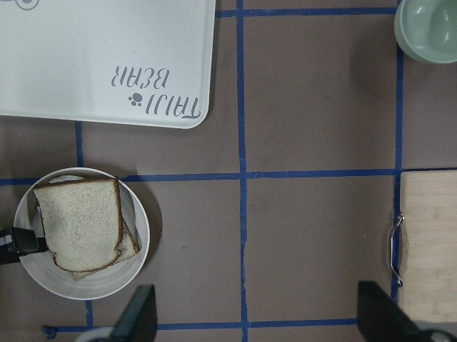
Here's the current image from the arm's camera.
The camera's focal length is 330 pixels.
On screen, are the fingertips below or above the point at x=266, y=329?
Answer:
Above.
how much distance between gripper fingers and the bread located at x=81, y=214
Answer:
376 mm.
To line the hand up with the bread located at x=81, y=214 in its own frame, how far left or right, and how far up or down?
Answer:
Left by 220 mm, down by 36 mm.
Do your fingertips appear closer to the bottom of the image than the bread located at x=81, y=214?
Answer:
Yes.
